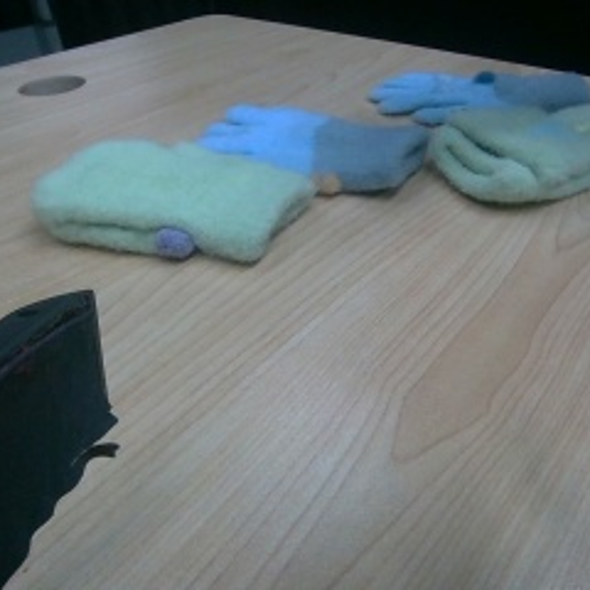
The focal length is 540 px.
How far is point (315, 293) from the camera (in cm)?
20.5
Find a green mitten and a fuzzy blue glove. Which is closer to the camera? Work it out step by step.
Green mitten: pixel (143, 197), depth ≈ 22.6 cm
Fuzzy blue glove: pixel (360, 158), depth ≈ 26.3 cm
Comparison: 22.6 < 26.3
Closer: green mitten
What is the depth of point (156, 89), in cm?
39.9
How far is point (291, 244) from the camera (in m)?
0.231
